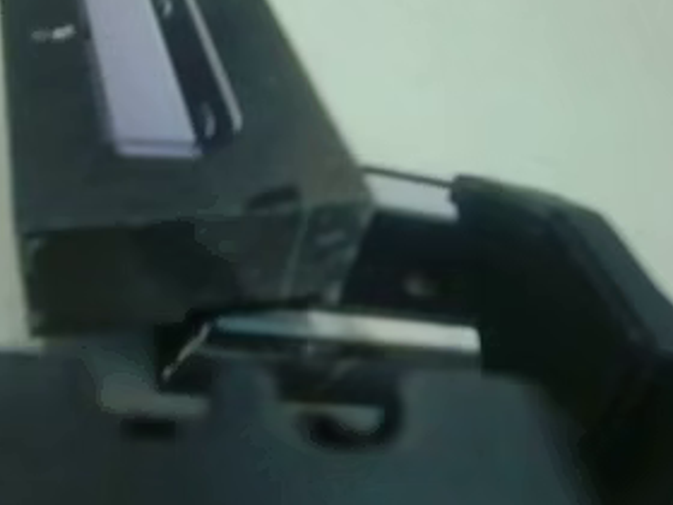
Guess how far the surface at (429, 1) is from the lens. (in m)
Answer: 0.274 m or so.
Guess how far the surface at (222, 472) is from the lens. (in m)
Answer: 0.050 m or so.
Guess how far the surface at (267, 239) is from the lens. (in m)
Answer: 0.107 m or so.
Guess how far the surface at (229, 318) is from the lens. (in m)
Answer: 0.118 m or so.
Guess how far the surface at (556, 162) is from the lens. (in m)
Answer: 0.250 m or so.
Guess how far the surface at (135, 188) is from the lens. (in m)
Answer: 0.100 m or so.
